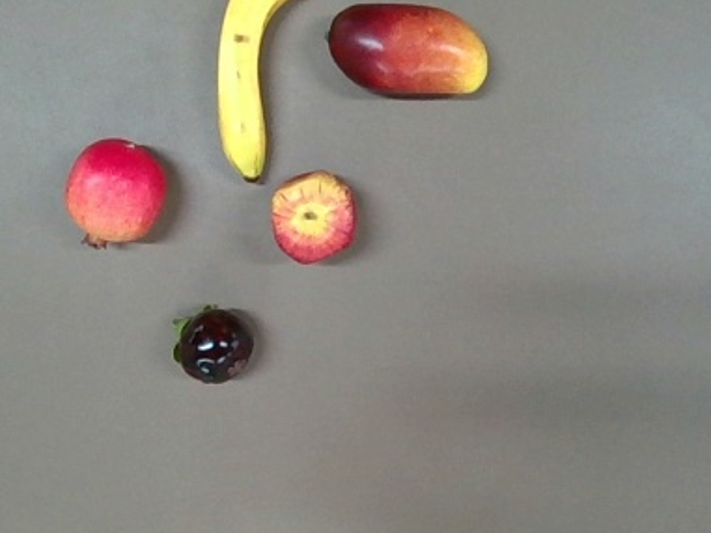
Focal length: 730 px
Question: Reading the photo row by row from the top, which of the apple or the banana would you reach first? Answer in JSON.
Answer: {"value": "the banana"}

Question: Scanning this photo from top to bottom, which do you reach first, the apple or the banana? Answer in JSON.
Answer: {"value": "the banana"}

